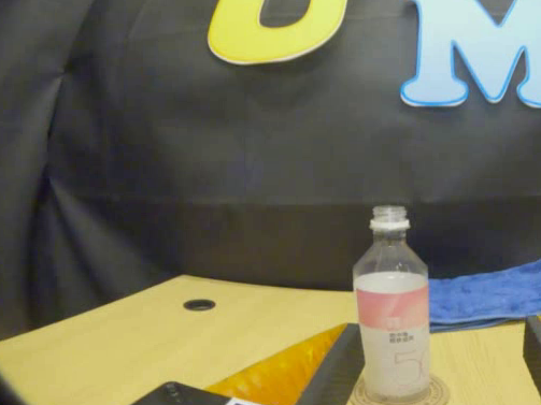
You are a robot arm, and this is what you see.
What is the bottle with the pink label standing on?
a round coaster
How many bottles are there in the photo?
There is one bottle.
Compare the depth of the spot at (300, 181) and the coaster at (399, 401). Which is farther?
spot at (300, 181)
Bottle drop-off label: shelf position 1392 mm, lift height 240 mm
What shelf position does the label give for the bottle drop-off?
The label gives a shelf position of 1392 mm.
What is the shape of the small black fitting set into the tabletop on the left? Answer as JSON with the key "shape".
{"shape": "round"}
